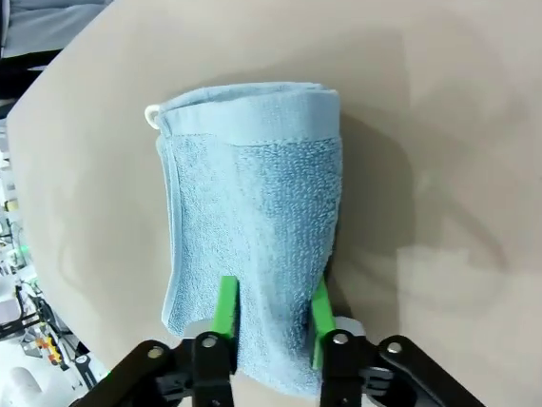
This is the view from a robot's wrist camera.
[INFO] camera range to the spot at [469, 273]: 15cm
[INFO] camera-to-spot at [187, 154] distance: 22cm
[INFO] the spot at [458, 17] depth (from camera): 13cm
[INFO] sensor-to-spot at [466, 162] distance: 14cm
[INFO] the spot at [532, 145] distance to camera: 12cm
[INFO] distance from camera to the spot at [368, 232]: 19cm
